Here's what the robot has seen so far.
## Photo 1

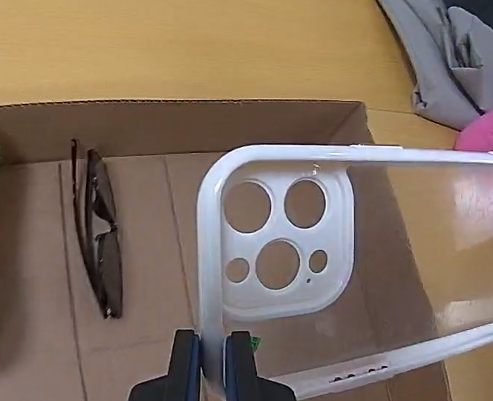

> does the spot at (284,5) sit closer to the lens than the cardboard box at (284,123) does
No.
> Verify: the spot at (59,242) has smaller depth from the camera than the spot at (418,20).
Yes.
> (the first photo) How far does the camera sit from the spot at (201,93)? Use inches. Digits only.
18.2
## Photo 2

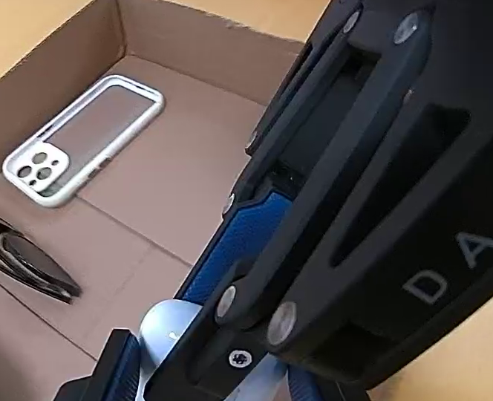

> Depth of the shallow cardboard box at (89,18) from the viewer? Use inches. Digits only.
15.5
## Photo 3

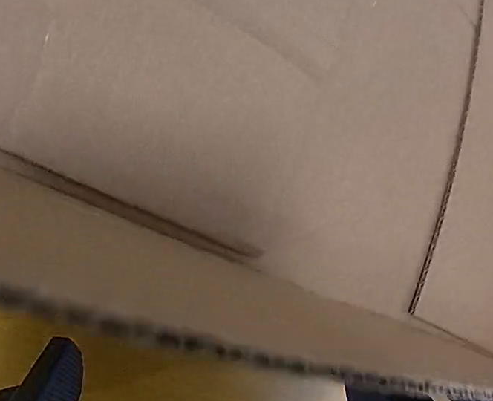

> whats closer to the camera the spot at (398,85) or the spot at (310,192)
spot at (310,192)
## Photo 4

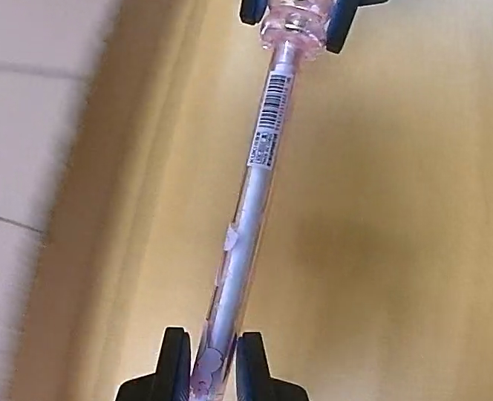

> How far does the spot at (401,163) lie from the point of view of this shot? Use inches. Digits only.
7.8
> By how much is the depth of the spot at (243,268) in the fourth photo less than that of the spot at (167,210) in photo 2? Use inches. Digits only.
9.3
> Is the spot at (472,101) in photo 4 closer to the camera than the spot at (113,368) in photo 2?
No.
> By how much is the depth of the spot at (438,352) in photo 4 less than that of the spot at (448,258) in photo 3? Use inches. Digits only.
2.0
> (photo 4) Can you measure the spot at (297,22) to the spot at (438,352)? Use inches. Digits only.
5.7
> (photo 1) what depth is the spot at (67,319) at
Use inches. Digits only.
12.4
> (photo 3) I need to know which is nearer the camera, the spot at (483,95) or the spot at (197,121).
spot at (197,121)
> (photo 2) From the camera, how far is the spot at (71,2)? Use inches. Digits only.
21.8
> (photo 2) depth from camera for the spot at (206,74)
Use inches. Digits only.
17.4
